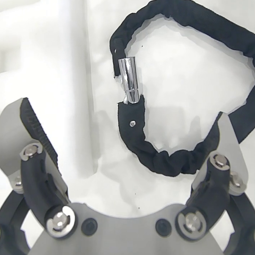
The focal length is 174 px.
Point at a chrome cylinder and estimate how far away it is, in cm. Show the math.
Location: (130, 80)
Edge pixels: (126, 57), (134, 103)
Span in the image = √((134 - 126)² + (103 - 57)²) = 47 px
True span ≈ 5.0 cm
Depth = focal length · true span / span in the image = 174 · 5.0 / 47 = 18.5 cm
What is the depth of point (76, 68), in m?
0.20
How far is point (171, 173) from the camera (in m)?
0.18
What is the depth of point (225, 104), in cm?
20.2
